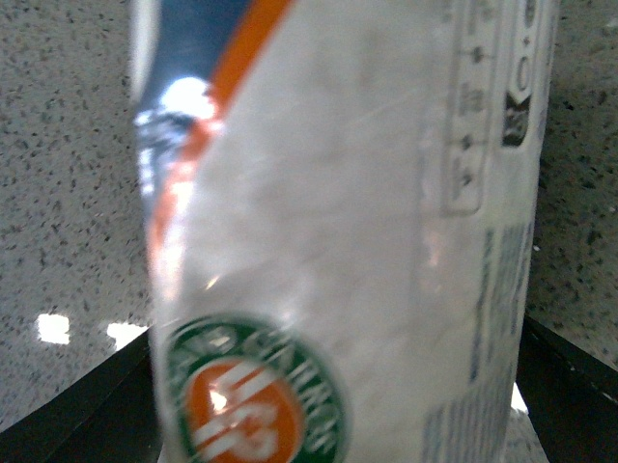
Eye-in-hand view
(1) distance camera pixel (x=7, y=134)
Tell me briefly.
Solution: The camera is 135 millimeters from pixel (x=7, y=134).
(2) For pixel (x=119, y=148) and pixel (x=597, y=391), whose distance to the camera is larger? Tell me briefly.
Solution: Pixel (x=119, y=148), it's more distant.
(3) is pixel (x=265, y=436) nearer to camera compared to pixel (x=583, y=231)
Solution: Yes.
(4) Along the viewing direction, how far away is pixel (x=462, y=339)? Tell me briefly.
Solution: Close to 66 millimeters.
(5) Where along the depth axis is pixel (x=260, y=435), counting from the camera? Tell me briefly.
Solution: Maybe 64 millimeters.
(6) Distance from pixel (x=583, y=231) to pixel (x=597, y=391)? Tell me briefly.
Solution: Somewhere around 52 millimeters.
